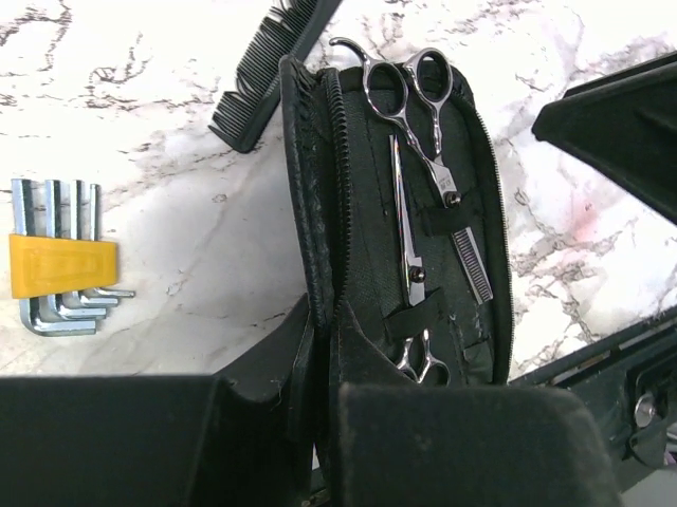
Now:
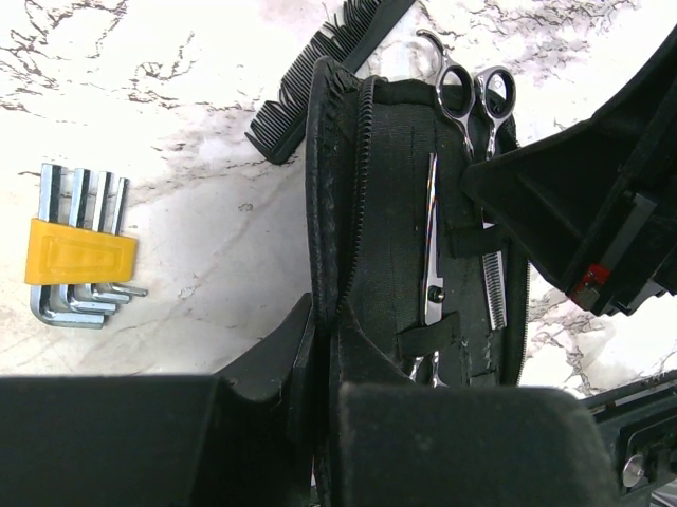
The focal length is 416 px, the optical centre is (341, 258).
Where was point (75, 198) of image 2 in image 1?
[49, 209]
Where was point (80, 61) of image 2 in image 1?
[34, 75]
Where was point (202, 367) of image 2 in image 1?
[200, 360]
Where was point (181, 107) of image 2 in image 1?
[140, 107]
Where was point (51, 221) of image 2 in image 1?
[29, 234]
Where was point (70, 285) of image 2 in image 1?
[57, 295]
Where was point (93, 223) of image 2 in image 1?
[71, 232]
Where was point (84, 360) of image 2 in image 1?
[83, 367]
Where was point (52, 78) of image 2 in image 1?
[8, 95]
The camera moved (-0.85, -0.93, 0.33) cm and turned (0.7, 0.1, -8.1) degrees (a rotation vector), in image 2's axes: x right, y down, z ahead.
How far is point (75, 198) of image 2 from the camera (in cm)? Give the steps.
In image 1: (49, 209)
Lens distortion: small
Corrected for the turn = (49, 209) rotated by (-0.7, -0.1, 8.1) degrees = (58, 173)
Disparity in y = 173 - 198 = -25 px
Pixels from centre = 173 - 258 = -85 px
Depth = (focal length * move down - pixels from centre * move ahead) / disparity = (416 * (-0.93) - (-85) * 0.33) / (-25) = (-386.88 - (-28.05)) / (-25) = -358.83 / (-25) = 14.4 cm
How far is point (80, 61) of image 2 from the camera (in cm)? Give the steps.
In image 1: (34, 75)
Lens distortion: small
Corrected for the turn = (34, 75) rotated by (-0.7, -0.1, 8.1) degrees = (63, 40)
Disparity in y = 40 - 61 = -21 px
Pixels from centre = 40 - 258 = -218 px
Depth = (focal length * move down - pixels from centre * move ahead) / disparity = (416 * (-0.93) - (-218) * 0.33) / (-21) = (-386.88 - (-71.94)) / (-21) = -314.94 / (-21) = 15.0 cm
